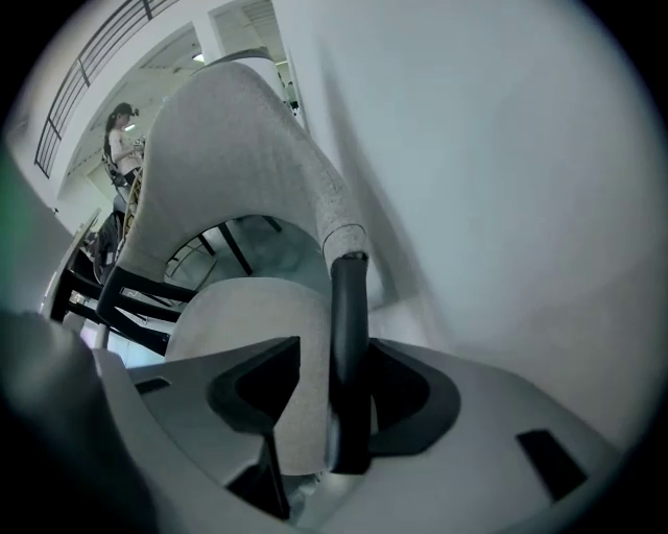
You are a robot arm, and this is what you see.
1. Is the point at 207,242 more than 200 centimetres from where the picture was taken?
No.
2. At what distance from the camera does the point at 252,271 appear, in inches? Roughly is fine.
34 inches.
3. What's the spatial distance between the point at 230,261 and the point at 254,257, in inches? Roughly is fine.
Approximately 7 inches.
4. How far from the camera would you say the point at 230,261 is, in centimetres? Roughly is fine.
93 centimetres from the camera.
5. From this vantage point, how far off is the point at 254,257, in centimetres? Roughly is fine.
About 93 centimetres from the camera.
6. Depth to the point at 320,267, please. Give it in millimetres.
About 842 millimetres from the camera.
